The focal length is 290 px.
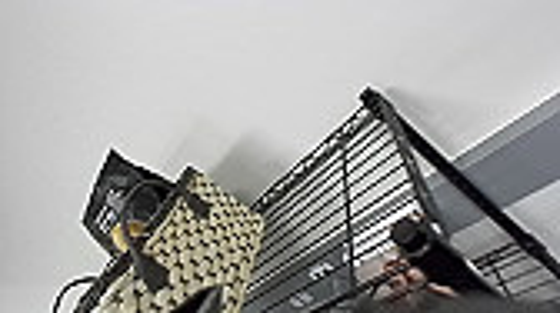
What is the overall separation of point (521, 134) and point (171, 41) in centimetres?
61.6

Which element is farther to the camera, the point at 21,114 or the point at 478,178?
the point at 21,114

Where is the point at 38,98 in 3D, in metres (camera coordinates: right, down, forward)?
(-0.546, -0.143, 0.676)

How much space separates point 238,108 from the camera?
57.6 cm

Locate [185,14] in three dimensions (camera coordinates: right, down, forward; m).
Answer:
(-0.148, -0.245, 0.493)

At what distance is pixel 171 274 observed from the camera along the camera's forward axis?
37.0 centimetres

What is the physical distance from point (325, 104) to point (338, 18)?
14.6cm

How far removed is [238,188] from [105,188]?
0.926 ft

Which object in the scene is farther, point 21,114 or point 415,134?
point 21,114

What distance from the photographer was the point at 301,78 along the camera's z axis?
0.512 meters

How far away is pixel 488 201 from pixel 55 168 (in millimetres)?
996

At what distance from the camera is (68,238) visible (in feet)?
2.983

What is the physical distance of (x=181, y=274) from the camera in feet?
1.239

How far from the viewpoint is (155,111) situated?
62.0cm

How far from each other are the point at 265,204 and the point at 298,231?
11.8 cm

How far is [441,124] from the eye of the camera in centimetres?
51.5

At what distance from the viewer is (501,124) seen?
19.40 inches

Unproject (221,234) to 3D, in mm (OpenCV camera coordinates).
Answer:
(-77, 116, 447)

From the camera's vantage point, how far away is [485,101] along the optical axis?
18.95 inches

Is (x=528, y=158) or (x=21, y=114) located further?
(x=21, y=114)

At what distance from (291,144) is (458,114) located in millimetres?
302
